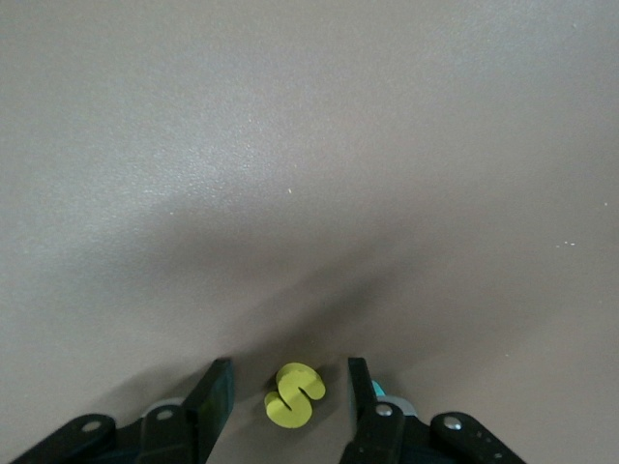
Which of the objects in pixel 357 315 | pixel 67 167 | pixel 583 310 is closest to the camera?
pixel 67 167

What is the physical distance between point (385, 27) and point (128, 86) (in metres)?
0.108

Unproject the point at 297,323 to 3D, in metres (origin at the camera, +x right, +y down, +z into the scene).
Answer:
(-0.006, 0.037, 0.159)

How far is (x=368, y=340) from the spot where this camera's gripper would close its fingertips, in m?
0.038

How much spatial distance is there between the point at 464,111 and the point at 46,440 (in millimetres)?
192

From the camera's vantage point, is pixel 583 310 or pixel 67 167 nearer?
pixel 67 167

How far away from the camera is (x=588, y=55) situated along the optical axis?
0.180 meters

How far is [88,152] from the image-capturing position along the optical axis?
0.139 m

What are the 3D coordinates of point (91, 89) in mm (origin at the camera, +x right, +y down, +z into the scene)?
(-82, -55, 138)

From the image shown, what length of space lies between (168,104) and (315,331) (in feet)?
0.358

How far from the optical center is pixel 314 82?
155 millimetres

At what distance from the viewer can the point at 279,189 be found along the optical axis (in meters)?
0.154

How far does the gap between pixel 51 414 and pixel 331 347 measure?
4.38 inches

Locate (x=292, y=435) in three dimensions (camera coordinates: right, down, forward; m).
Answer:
(-0.009, 0.086, 0.161)

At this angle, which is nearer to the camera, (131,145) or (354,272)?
(131,145)

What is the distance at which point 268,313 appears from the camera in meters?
0.156

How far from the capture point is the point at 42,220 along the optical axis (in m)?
0.138

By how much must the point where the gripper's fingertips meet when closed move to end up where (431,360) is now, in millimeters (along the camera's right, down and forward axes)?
(65, -5, 8)

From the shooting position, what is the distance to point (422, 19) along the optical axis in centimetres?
16.2

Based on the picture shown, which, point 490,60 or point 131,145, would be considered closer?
point 131,145

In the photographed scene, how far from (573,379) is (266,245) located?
0.555 ft

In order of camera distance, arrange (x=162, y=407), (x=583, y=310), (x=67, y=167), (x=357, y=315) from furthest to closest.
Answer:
(x=583, y=310)
(x=357, y=315)
(x=67, y=167)
(x=162, y=407)

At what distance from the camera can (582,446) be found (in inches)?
7.51

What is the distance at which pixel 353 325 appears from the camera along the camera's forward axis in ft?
0.538

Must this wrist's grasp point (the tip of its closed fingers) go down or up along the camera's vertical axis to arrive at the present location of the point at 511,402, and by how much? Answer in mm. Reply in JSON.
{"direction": "down", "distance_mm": 19}

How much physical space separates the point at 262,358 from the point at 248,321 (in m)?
0.017

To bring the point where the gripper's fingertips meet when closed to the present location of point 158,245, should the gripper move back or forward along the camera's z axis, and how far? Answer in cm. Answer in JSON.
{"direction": "back", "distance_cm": 1.8}
